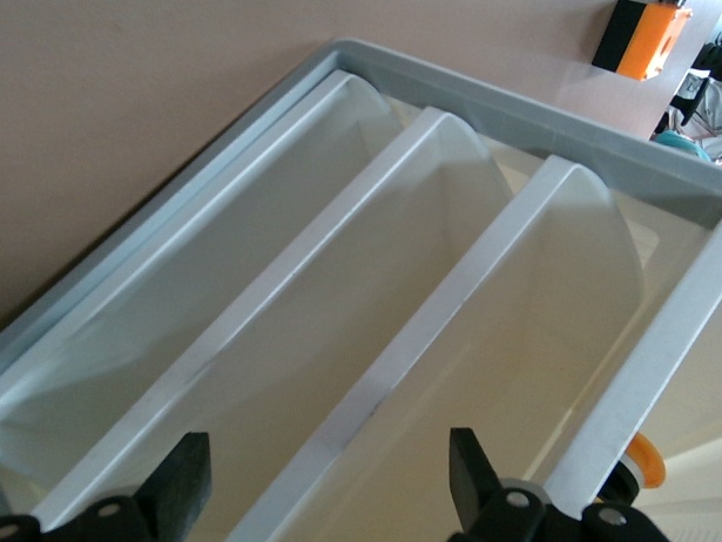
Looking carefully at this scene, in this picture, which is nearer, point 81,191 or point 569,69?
point 81,191

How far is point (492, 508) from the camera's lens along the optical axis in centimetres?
10.4

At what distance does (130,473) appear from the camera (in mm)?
163

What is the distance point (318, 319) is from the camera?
0.202 m

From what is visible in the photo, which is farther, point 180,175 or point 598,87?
point 598,87

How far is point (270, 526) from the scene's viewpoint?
13.8cm

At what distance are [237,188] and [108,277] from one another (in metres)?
0.077

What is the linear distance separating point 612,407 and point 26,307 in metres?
0.256

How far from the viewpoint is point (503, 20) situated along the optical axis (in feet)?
1.284

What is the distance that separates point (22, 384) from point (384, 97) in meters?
0.230

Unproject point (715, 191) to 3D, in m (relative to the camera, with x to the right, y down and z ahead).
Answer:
(0.137, -0.031, 0.174)

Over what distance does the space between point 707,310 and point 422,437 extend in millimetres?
119

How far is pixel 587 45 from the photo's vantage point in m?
0.554

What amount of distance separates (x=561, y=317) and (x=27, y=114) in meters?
0.252

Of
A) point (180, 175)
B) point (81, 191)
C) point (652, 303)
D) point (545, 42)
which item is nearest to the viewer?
point (652, 303)

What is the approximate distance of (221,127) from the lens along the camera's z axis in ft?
0.804

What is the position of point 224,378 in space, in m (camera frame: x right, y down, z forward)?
(-0.054, 0.042, 0.179)

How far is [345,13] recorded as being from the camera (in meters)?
0.265

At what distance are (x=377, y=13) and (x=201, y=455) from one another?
0.267 m

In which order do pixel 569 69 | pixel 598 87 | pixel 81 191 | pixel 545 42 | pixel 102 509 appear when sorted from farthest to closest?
pixel 598 87 → pixel 569 69 → pixel 545 42 → pixel 81 191 → pixel 102 509

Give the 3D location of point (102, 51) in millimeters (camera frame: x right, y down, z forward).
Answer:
(-106, -90, 184)

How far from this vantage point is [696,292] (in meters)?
0.162

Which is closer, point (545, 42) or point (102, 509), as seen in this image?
point (102, 509)
